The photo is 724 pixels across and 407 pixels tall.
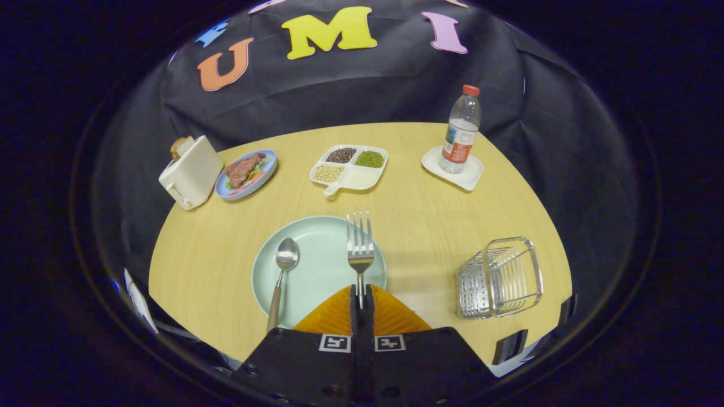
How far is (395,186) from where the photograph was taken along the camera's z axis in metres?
0.372

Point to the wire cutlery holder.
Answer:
(500, 277)

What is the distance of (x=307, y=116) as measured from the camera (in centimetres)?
65.6

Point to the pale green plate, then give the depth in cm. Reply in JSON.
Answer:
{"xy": [317, 271], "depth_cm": 24.9}

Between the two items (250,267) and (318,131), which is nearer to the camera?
(250,267)

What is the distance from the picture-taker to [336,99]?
614mm

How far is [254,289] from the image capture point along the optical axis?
0.654 ft

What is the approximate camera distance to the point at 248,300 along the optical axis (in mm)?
209

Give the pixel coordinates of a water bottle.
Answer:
[461, 133]

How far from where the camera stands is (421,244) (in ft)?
0.903

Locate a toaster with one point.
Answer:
[189,172]

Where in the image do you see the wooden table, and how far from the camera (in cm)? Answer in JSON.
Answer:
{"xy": [418, 215], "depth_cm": 31.7}

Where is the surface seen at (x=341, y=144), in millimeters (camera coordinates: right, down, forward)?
(-72, -202, 475)

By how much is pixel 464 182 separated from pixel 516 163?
28.23 inches

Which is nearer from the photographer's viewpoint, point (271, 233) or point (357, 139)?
point (271, 233)

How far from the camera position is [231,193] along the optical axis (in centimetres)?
36.1

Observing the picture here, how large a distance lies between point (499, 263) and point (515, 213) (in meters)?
0.151

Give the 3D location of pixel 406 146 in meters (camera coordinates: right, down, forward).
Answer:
(0.110, -0.197, 0.477)

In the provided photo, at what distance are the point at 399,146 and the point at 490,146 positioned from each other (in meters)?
0.316

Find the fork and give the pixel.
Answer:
(360, 249)

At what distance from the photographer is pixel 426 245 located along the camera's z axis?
27.3 centimetres

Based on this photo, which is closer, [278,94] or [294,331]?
[294,331]

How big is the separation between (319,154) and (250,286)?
0.412m
